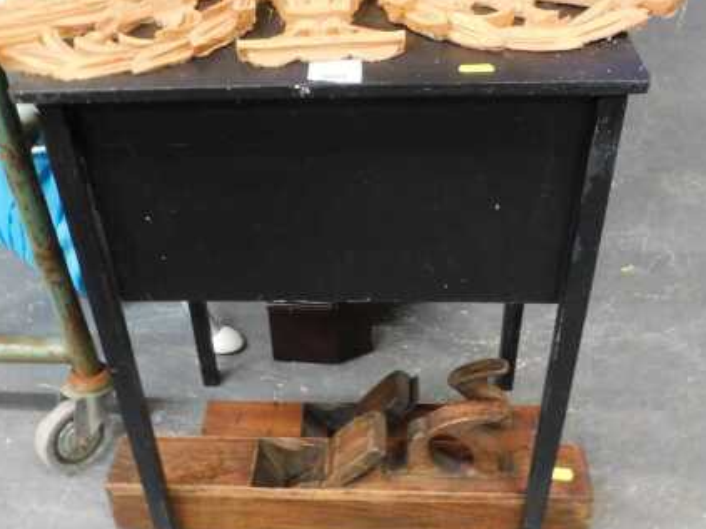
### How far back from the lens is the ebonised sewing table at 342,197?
about 1.09 meters

